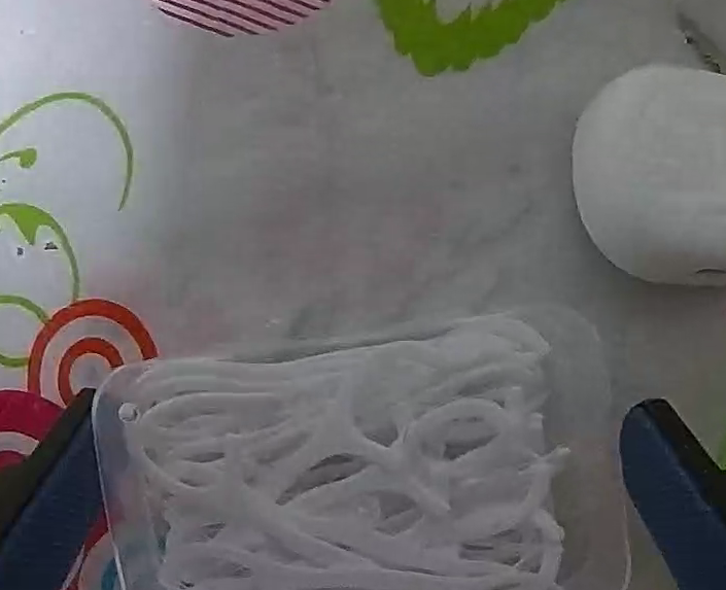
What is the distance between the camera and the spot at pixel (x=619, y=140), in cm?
Its depth is about 11.3 centimeters.

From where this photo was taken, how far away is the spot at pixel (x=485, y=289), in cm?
Estimated at 12.6 centimeters.

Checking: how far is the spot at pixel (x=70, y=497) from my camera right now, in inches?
Roughly 3.6 inches.

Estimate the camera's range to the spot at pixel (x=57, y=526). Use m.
Around 0.085 meters.

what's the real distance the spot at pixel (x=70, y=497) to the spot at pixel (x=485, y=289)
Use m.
Straight line: 0.087 meters.

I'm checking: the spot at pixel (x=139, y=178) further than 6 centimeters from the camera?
Yes

